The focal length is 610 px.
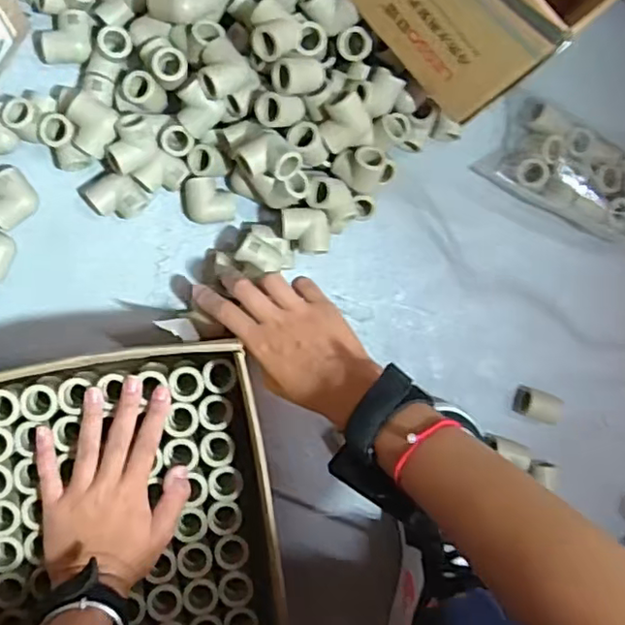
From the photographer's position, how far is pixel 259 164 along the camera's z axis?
0.487 meters

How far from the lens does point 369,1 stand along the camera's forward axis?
1.543 ft

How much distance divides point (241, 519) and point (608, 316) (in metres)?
0.424

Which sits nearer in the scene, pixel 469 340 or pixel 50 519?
pixel 50 519

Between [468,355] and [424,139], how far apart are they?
215 mm

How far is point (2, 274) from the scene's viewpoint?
1.664 feet

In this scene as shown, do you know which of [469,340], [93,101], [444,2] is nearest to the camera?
[444,2]

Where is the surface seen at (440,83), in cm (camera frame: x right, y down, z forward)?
(10.0, -18.2, 47.6)

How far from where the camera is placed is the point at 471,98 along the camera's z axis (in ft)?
1.534

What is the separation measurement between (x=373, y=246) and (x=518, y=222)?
0.152 m

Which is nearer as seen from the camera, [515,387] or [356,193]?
[356,193]

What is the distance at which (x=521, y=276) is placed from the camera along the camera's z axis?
61.8 cm

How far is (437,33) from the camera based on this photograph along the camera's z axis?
448mm

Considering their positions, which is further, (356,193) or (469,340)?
(469,340)

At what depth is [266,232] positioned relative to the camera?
546 millimetres

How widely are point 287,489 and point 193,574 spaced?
0.126m

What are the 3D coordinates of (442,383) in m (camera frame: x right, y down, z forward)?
(0.127, 0.068, 0.607)

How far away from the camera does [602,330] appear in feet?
2.098

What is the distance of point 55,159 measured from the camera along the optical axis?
1.715 feet

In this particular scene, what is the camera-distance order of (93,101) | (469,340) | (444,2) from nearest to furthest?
(444,2), (93,101), (469,340)

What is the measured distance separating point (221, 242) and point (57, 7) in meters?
0.247

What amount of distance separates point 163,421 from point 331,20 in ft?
1.158

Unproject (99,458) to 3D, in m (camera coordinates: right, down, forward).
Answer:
(-0.161, 0.109, 0.453)
